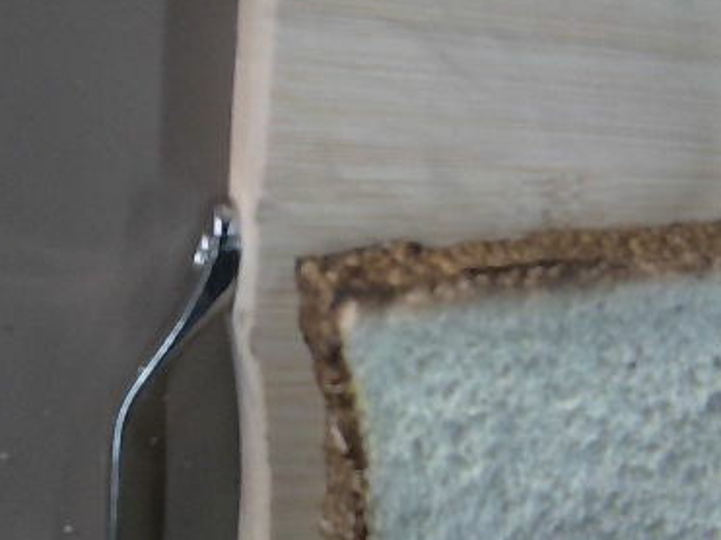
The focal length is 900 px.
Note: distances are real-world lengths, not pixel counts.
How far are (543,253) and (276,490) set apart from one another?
0.056 meters

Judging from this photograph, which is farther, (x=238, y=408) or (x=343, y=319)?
(x=238, y=408)

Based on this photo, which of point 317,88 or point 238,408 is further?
point 238,408

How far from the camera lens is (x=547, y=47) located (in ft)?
0.438

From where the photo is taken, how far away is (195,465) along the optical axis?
14.8cm

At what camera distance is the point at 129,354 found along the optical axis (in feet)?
0.465

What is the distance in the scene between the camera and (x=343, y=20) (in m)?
0.124

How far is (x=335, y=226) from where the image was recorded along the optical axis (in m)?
0.131

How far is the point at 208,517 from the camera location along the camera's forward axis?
0.151m

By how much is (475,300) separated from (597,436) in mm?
33

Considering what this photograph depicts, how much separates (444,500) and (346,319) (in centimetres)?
3.4

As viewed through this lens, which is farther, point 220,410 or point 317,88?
point 220,410

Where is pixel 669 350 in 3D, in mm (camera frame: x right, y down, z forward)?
(48, 13, 141)

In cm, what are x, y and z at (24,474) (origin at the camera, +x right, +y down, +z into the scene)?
(-5.5, 3.3, 14.3)

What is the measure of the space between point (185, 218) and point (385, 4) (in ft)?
0.142

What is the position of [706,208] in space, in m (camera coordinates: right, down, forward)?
(0.057, -0.010, 0.151)

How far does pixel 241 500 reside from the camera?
15.0cm

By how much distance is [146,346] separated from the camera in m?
0.142

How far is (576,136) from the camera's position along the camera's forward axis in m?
0.139

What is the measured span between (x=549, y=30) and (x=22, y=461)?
105 mm

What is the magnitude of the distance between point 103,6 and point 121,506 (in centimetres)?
8.0
